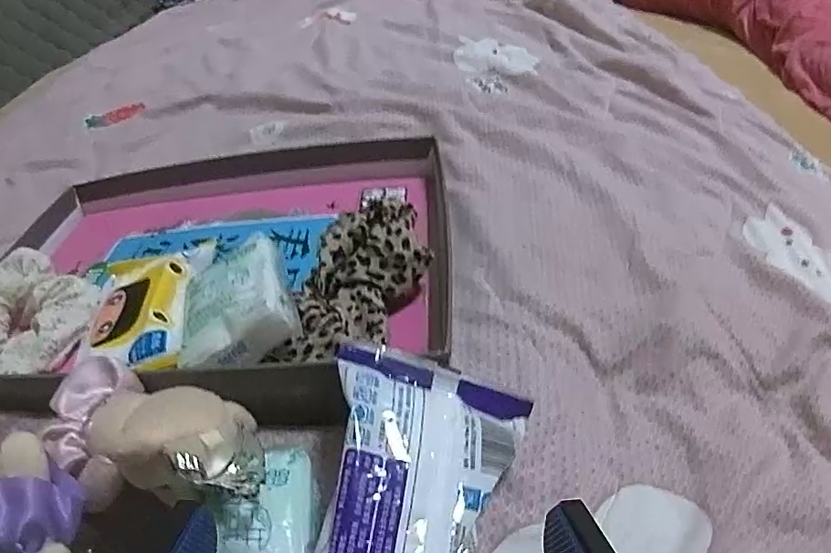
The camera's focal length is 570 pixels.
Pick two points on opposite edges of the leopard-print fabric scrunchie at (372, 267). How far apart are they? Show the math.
Physical span ≈ 4.7 cm
Edge pixels: (313, 270), (398, 309)
Span in pixels = √((398 − 313)² + (309 − 270)²) = 94 px
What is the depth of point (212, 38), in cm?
68.7
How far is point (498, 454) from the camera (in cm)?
19.5
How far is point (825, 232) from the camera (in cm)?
30.6
